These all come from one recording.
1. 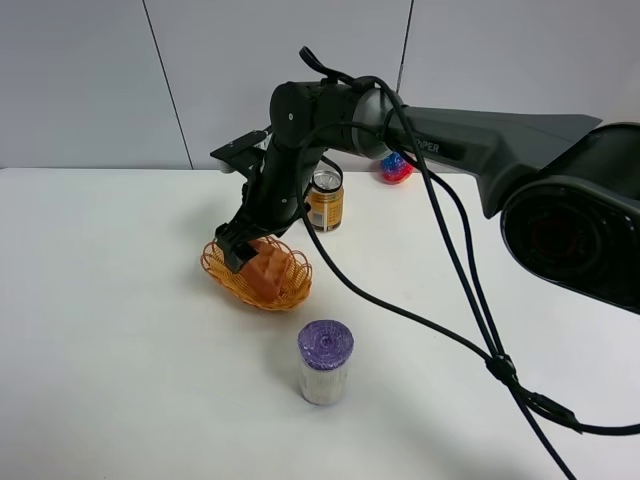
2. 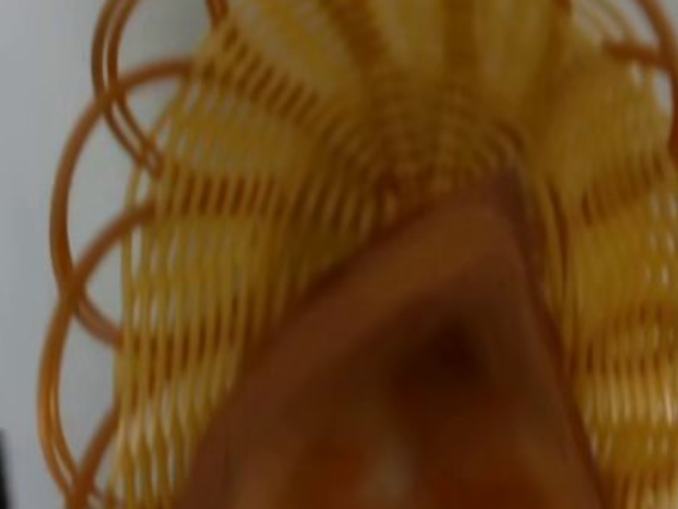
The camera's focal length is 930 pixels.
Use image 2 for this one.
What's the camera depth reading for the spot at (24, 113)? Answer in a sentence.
Measured from the camera, the spot at (24, 113) is 0.196 m away.
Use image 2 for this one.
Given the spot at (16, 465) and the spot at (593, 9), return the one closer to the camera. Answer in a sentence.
Measured from the camera, the closer of the spot at (16, 465) and the spot at (593, 9) is the spot at (16, 465).
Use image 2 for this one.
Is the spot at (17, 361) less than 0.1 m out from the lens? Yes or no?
no
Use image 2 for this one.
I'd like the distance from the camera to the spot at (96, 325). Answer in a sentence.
The estimated depth of the spot at (96, 325) from the camera is 0.195 m.
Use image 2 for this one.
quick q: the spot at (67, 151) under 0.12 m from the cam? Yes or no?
no
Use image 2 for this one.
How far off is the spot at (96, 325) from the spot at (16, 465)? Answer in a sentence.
Taking depth into account, the spot at (16, 465) and the spot at (96, 325) are 0.093 m apart.
